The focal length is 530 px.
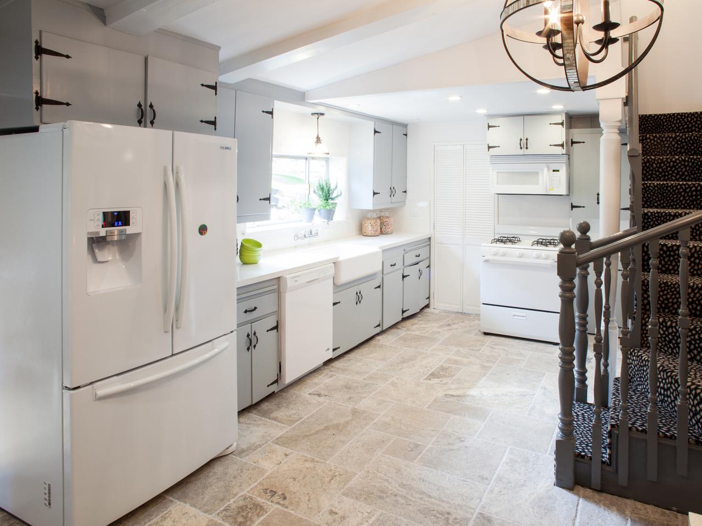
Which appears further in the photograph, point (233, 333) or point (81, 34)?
point (233, 333)

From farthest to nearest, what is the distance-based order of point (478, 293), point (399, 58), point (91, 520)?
point (478, 293)
point (399, 58)
point (91, 520)

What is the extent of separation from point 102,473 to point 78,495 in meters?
0.11

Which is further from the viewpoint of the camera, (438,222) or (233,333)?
(438,222)

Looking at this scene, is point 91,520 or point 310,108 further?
point 310,108

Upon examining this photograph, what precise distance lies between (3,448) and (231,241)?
4.69 feet

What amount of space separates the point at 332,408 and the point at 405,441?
64 centimetres

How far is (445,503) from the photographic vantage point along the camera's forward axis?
2547 mm

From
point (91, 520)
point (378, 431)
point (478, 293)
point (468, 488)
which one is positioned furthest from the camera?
point (478, 293)

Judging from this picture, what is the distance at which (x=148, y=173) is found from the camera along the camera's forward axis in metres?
2.34

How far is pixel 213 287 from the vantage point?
275 cm

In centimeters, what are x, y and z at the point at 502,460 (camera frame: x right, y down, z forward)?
(83, 109, 294)

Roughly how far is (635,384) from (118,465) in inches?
99.4

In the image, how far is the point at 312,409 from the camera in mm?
3600

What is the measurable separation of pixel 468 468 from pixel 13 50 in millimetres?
2965

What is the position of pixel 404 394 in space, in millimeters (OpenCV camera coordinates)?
(385, 953, 3865)

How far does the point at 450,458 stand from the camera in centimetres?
297

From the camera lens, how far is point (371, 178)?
5.67 meters

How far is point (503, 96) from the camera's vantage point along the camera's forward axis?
4.41 meters

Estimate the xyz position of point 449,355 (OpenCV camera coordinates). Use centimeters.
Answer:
(87, 82, 476)

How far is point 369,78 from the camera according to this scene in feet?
14.3

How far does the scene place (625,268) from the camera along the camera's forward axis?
2.47 m

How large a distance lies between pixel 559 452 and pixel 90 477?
82.1 inches
